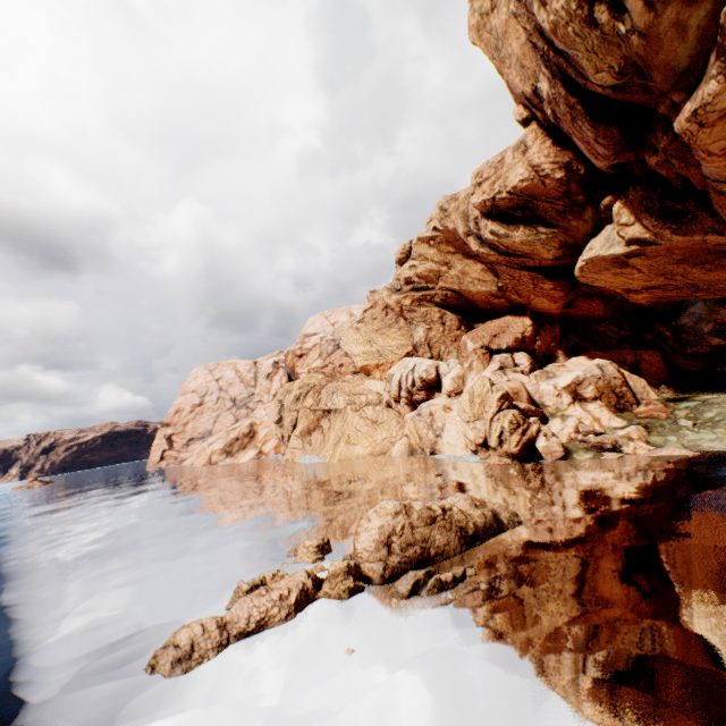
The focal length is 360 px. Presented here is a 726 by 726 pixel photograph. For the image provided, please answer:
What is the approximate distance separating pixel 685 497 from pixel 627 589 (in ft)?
35.1

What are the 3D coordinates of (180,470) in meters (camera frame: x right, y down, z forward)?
(-37.37, 22.00, 74.50)

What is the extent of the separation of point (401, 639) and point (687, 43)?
2545 cm

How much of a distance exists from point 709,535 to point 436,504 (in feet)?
35.4

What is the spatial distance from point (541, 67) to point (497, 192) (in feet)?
39.3

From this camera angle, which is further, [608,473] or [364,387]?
[364,387]

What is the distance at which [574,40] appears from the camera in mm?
17797

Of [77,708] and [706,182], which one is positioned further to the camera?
[706,182]

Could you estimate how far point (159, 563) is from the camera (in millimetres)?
21141

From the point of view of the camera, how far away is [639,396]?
3866cm

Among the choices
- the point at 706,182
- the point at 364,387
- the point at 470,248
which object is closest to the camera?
the point at 706,182

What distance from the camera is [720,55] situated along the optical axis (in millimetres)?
14180

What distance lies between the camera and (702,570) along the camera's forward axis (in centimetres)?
1236

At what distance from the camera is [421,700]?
8742 millimetres

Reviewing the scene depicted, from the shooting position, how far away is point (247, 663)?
1107cm

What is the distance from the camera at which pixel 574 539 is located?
16.1 meters

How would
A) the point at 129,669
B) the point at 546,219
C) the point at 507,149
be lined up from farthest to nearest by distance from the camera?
the point at 507,149
the point at 546,219
the point at 129,669

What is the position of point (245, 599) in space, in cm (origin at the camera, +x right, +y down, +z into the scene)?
(-443, 892, 1369)

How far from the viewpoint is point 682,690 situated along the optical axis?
26.2ft

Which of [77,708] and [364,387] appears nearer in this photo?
[77,708]

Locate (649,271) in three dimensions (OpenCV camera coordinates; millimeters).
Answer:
(25053, -7987, 31750)

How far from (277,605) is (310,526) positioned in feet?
35.1

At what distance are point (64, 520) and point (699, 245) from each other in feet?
211
